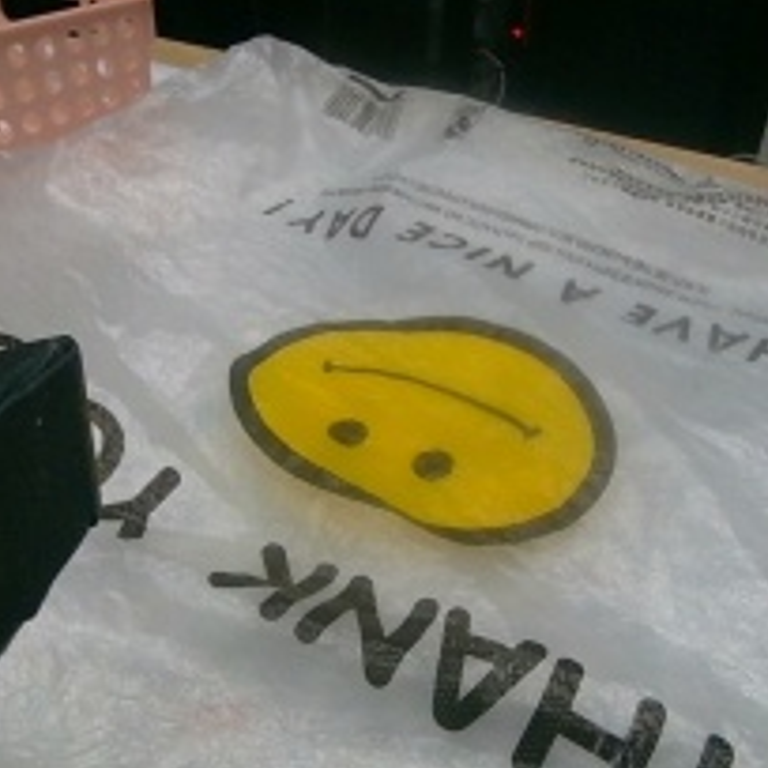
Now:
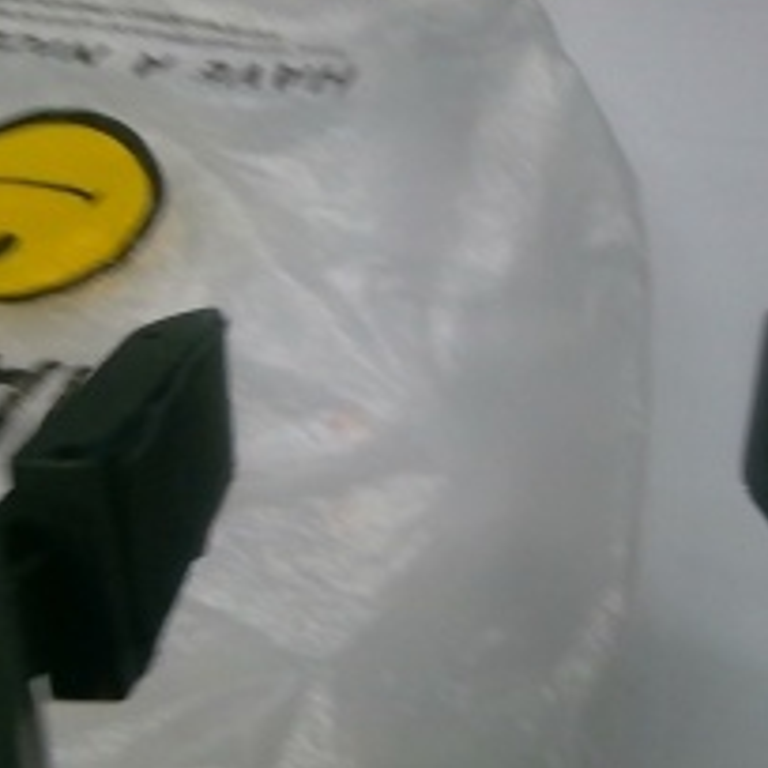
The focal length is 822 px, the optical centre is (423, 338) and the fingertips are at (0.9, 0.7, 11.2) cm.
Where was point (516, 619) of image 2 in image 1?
out of view
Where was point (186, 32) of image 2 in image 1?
[617, 268]
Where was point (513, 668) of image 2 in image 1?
out of view
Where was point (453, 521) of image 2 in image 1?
out of view
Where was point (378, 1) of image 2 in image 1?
out of view
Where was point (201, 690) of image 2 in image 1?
out of view
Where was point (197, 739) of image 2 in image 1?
out of view
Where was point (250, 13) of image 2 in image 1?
[684, 262]
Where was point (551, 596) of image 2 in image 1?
out of view
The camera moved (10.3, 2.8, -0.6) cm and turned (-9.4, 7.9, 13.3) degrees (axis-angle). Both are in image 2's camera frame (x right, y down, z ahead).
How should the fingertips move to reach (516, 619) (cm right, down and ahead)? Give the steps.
Same point in image 1: out of view, so can't triangulate
Depth by eye ≈ 15.6 cm
Right of the camera = (x − centre x) × depth ÷ focal length = (516 − 423) × 15.6 ÷ 822 = 1.8 cm
Down from the camera = (y − centre y) × depth ÷ focal length = (619 − 338) × 15.6 ÷ 822 = 5.3 cm
From the fingertips = (right, down, depth) − fingertips = (1.8, 5.3, 15.6) − (0.9, 0.7, 11.2) = (0.9, 4.6, 4.4) cm
Would closing now pinch that exact spot? no
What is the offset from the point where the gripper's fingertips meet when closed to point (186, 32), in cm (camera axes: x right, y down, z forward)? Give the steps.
Same point in image 1: (617, 268)
Lens distortion: small
Without the rotation = (617, 268) rotated by (9.4, -7.9, -13.3) degrees = (468, 102)
Parallax in x = 468 − 186 = 282 px
Pixels from centre = 468 − 423 = 45 px
Depth = (focal length × move right − pixels from centre × move ahead) ÷ parallax = (822 × 10.3 − 45 × (-0.6)) ÷ 282 = (8466.6 − (-27)) ÷ 282 = 8493.6 ÷ 282 = 30.1 cm
Right of the camera ≈ -8.8 cm
Down from the camera ≈ -11.3 cm
From the fingertips = (right, down, depth) − fingertips = (-8.8, -11.3, 30.1) − (0.9, 0.7, 11.2) = (-9.7, -12.0, 18.9) cm
Would closing now pinch that exact spot? no
